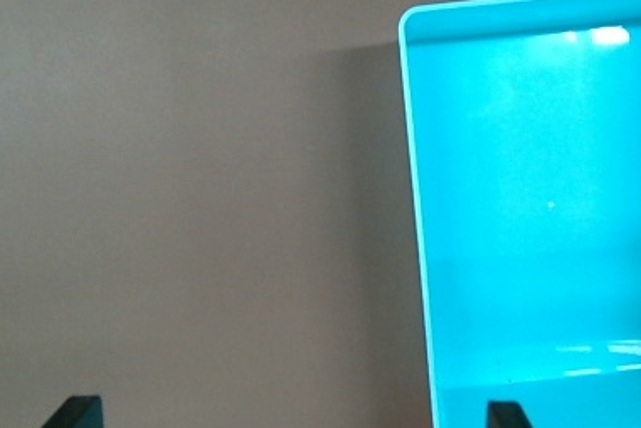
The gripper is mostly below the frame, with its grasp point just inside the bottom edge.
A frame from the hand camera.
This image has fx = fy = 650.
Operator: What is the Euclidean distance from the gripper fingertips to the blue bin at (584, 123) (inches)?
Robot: 17.2
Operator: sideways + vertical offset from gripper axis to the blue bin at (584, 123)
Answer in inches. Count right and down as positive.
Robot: [8.3, -2.4]
